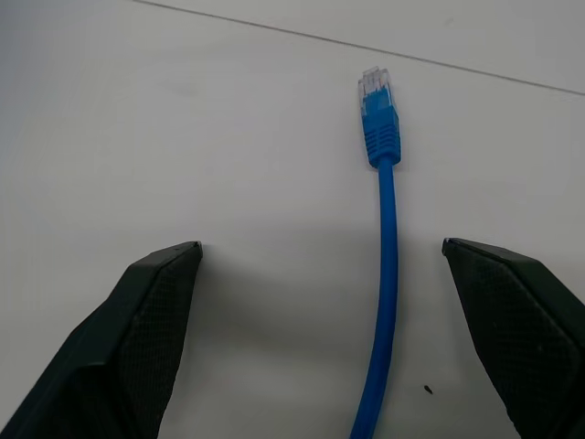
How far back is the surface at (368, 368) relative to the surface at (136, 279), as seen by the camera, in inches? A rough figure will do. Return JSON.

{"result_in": 1}

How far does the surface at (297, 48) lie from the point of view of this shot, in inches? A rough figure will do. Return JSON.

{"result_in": 6}

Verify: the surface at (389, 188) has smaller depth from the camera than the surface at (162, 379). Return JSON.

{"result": false}

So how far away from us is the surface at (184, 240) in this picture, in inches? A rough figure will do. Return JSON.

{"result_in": 4}

